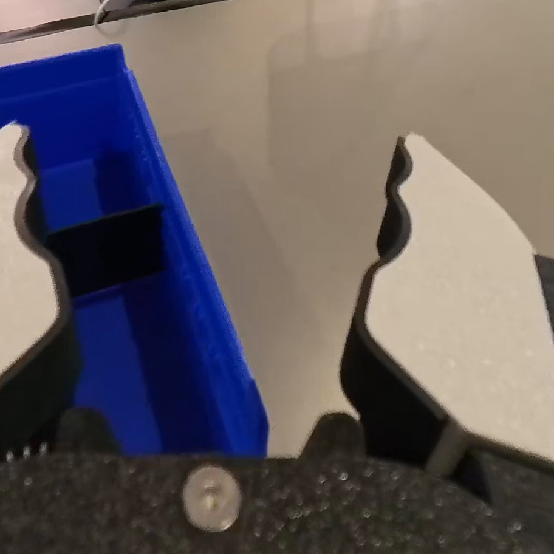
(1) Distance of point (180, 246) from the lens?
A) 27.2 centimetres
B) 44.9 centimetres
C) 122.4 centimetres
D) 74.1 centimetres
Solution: A) 27.2 centimetres
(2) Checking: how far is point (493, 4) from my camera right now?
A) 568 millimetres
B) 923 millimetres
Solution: A) 568 millimetres
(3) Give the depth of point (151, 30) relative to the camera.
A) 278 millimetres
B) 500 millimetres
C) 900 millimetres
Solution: B) 500 millimetres
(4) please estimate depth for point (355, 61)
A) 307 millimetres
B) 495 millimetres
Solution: B) 495 millimetres
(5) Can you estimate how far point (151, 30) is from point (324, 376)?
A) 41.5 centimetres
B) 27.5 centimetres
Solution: A) 41.5 centimetres
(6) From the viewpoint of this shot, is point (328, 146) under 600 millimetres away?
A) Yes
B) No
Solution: A) Yes
